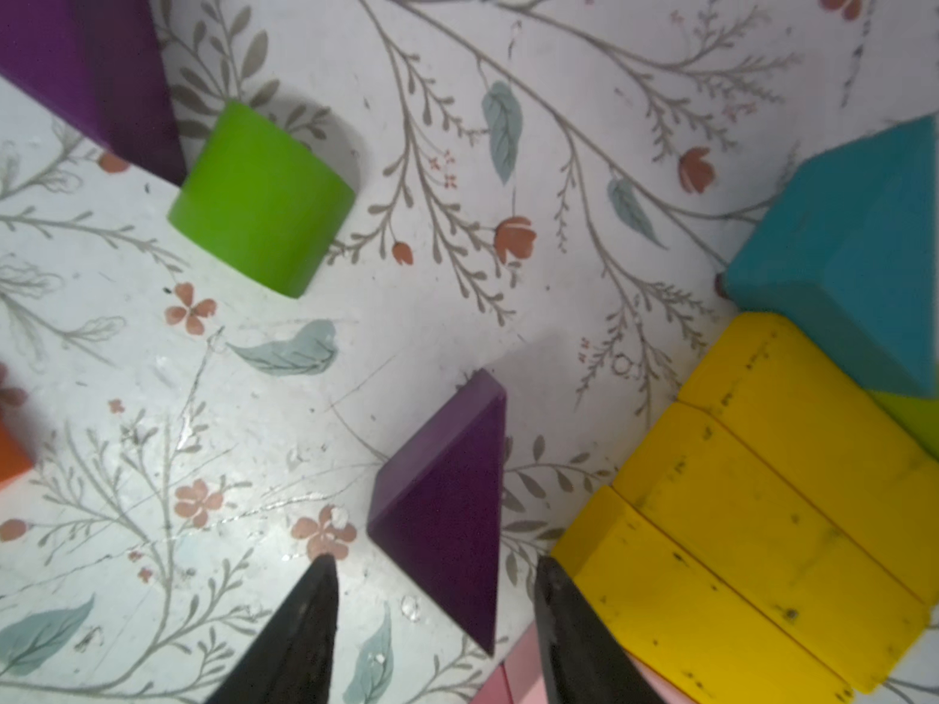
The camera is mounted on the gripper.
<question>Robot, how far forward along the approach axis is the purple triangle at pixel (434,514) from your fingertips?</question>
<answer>0.9 cm.</answer>
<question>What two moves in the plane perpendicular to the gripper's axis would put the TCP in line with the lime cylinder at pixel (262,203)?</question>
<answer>Left: 3.9 cm, then up: 7.6 cm.</answer>
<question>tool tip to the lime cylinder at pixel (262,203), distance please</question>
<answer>9.1 cm.</answer>
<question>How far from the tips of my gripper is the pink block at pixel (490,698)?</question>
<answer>5.1 cm.</answer>
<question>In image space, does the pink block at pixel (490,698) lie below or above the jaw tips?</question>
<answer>Below.</answer>
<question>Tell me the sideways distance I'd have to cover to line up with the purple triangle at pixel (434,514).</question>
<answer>Left: 0.1 cm.</answer>
